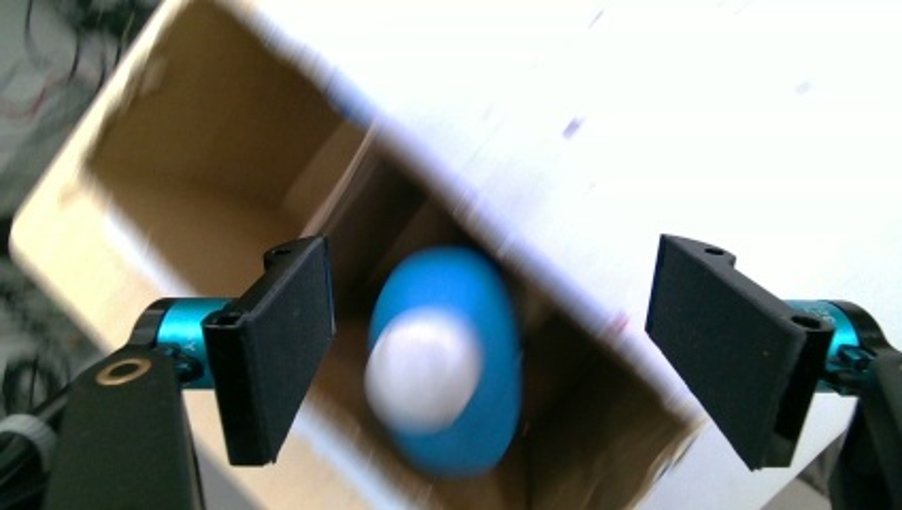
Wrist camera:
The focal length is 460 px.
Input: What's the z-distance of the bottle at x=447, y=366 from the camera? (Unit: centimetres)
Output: 13.5 centimetres
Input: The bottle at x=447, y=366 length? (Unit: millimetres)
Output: 86 millimetres
